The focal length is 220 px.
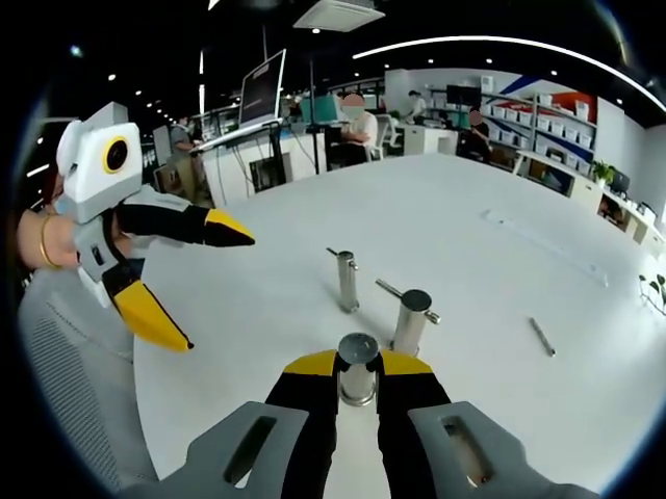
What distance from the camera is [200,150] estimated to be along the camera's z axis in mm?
437

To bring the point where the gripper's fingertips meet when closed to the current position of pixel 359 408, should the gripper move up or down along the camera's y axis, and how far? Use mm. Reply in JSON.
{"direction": "down", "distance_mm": 48}

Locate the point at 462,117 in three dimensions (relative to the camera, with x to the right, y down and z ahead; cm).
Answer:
(198.6, -231.8, 285.9)

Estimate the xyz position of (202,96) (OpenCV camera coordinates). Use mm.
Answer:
(-3164, -3457, 3100)

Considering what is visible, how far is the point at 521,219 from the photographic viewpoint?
1.144 ft

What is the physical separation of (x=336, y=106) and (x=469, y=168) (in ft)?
4.434

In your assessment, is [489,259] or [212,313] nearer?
[212,313]

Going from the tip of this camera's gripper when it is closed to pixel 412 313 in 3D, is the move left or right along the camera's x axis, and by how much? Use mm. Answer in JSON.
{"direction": "right", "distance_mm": 35}

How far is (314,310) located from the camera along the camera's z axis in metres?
0.208

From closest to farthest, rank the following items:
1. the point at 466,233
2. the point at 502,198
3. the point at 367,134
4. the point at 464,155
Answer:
1. the point at 466,233
2. the point at 502,198
3. the point at 367,134
4. the point at 464,155

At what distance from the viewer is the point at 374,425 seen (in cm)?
11.6

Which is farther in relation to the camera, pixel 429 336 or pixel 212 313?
pixel 212 313

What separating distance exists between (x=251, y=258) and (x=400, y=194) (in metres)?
0.321

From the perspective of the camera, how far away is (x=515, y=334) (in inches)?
6.19

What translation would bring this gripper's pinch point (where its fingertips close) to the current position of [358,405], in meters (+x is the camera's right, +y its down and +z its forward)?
(0.004, 0.046, 0.003)

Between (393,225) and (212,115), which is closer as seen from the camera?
(393,225)

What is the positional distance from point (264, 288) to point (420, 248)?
20.2cm

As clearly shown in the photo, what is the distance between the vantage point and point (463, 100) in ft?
9.041

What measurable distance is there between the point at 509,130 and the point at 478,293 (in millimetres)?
5550

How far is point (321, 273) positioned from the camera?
25.1cm

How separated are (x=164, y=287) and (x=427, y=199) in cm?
49.7

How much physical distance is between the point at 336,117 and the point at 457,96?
290.1 cm

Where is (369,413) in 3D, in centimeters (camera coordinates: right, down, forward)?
(1.6, 11.2, 12.4)

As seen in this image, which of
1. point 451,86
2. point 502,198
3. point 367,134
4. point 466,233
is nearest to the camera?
point 466,233

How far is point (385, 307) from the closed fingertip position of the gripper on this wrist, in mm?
88

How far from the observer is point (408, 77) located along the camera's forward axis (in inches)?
160.92

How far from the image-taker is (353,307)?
19.9cm
